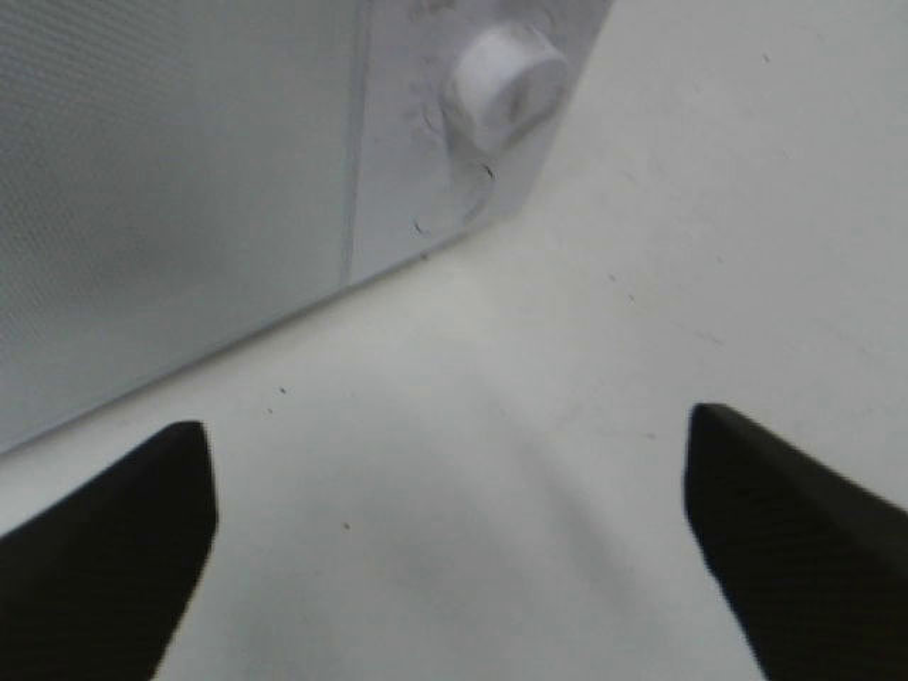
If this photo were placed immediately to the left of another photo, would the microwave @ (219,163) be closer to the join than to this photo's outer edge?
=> No.
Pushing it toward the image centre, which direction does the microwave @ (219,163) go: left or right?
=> Right.
